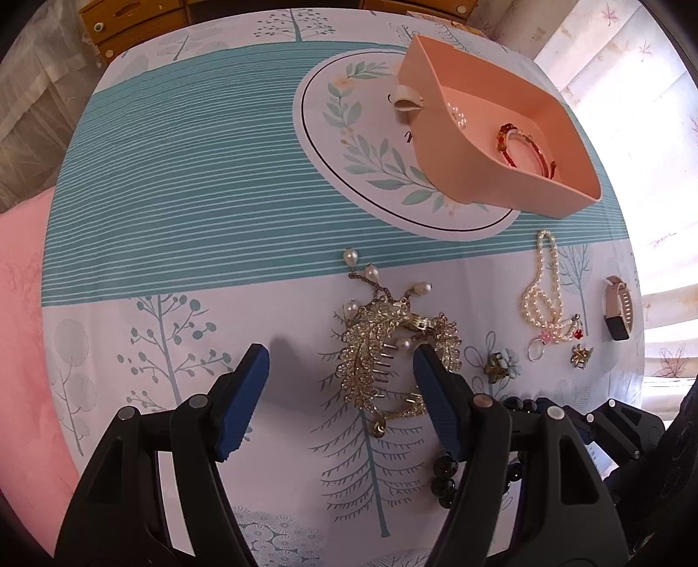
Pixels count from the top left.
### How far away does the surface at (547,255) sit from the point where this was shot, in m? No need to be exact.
About 0.17m

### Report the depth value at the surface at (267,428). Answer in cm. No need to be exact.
About 12cm

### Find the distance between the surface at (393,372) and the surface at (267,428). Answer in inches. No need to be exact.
About 3in

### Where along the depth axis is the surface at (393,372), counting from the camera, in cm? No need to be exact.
About 13cm

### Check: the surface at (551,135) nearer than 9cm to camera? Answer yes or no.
No

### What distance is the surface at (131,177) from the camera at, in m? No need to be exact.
About 0.14m

